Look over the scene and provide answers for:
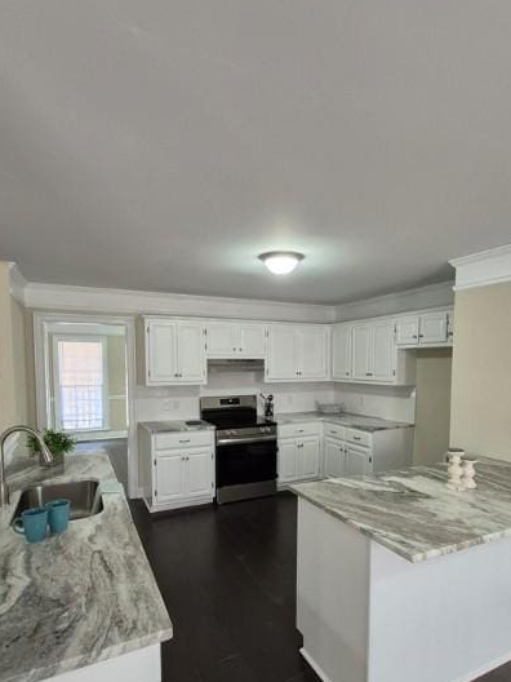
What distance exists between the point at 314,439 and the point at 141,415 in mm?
2162

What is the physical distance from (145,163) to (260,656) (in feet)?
8.37

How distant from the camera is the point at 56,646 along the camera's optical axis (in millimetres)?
945

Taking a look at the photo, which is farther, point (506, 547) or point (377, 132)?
point (506, 547)

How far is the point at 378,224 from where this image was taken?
2534 millimetres

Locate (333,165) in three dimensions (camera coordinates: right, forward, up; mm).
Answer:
(342, 1842, 724)

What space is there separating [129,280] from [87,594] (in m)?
3.50

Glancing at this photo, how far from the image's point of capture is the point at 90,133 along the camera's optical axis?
167 cm

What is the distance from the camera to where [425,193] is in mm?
2088

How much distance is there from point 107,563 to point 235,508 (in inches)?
127

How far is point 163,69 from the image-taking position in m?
1.32

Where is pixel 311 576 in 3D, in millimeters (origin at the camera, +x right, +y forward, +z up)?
(307, 2032, -1284)

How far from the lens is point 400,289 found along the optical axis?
455 cm

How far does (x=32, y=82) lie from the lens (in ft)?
4.57

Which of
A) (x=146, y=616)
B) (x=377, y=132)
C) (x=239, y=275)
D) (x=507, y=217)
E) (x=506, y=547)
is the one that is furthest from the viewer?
(x=239, y=275)

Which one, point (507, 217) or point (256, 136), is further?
point (507, 217)

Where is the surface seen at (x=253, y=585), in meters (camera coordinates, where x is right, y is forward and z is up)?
(-0.01, 2.78, -1.81)

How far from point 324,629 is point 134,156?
7.80ft

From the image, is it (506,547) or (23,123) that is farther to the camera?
(506,547)

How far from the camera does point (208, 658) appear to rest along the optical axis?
6.76 feet

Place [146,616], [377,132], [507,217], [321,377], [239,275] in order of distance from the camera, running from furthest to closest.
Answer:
[321,377]
[239,275]
[507,217]
[377,132]
[146,616]

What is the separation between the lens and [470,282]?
126 inches

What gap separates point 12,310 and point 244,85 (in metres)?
2.98
